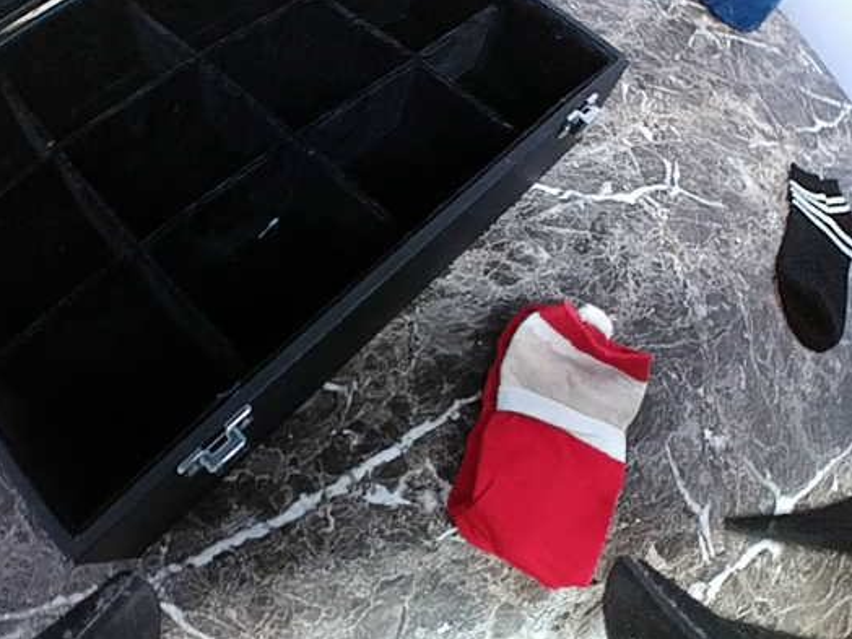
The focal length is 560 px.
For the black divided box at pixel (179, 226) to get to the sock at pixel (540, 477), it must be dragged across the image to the right.
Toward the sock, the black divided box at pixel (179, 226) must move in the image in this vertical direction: down.
